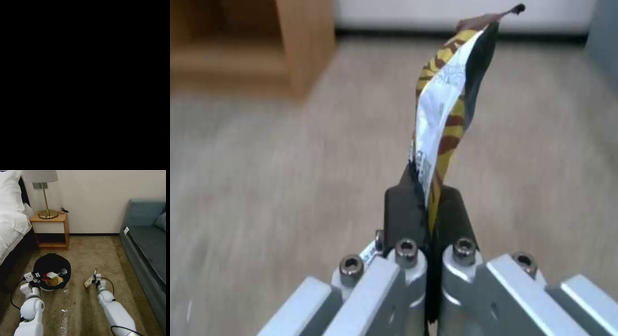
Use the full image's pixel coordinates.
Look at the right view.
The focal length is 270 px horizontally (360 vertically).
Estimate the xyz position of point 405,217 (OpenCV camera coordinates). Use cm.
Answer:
(0.4, 1.5, 10.9)

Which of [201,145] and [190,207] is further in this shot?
[201,145]

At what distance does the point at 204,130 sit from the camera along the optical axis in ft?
2.150

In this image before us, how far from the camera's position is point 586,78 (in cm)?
79.1

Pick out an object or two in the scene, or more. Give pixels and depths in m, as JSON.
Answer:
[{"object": "yellow-black wrapper", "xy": [445, 108], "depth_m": 0.108}]

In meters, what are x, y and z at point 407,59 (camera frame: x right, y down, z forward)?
(0.044, -0.266, 0.895)

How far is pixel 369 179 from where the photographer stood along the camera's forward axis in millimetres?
534

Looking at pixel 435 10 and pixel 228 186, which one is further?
pixel 435 10

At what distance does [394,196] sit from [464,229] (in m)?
0.032

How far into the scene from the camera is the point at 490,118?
0.689 meters

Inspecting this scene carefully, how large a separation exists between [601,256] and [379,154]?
40.9 centimetres

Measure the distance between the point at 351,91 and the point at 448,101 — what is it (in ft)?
2.341

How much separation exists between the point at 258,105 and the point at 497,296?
2.579 feet

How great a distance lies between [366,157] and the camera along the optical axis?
57.9 centimetres

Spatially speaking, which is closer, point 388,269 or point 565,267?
point 388,269

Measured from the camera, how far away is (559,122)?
2.201 ft

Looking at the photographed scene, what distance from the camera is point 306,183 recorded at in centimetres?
52.7

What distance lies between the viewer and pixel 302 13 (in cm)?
70.5
